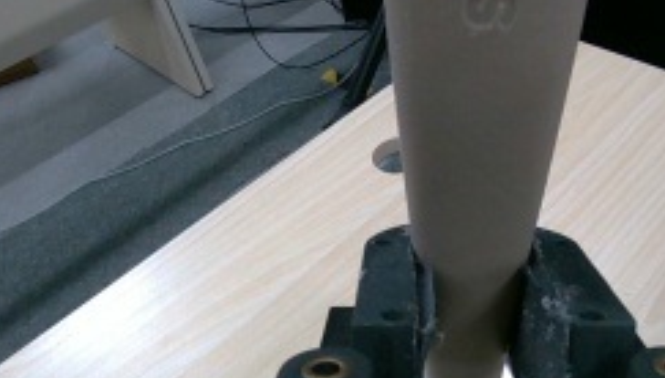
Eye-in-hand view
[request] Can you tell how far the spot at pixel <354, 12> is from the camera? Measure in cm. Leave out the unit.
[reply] 176
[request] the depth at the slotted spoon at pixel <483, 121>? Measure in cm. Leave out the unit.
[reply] 7
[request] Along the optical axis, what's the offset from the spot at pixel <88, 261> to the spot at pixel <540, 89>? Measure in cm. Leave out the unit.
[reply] -140
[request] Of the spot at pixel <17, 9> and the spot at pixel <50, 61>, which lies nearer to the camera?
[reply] spot at pixel <17, 9>
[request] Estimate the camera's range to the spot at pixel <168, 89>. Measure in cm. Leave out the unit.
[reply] 194
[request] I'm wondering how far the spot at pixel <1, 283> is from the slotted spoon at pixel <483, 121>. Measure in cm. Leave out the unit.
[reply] 161
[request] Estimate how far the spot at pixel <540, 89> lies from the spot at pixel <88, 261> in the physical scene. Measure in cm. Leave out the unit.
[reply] 153
